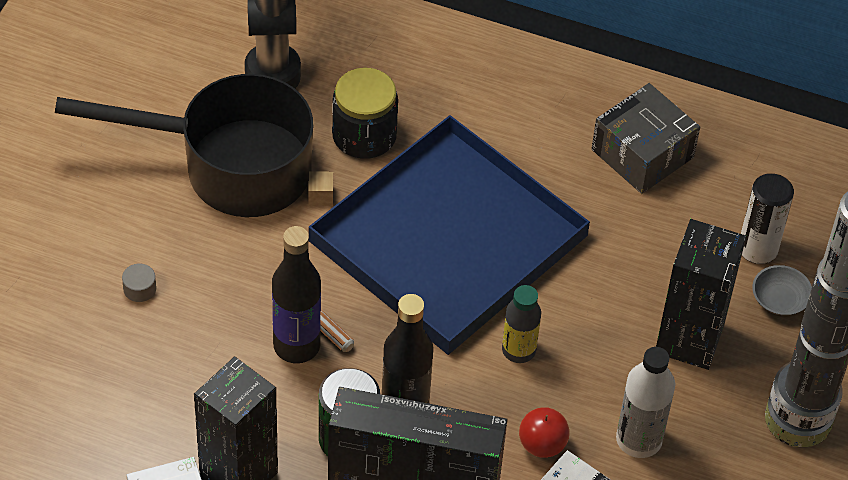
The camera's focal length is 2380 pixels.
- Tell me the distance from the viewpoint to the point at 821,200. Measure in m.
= 3.2
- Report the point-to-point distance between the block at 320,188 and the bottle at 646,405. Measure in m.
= 0.6
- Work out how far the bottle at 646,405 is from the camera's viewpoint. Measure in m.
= 2.9
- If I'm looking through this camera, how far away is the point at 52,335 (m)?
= 3.0
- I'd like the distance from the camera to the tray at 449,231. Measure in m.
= 3.1
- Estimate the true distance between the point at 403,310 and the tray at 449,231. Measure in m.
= 0.4
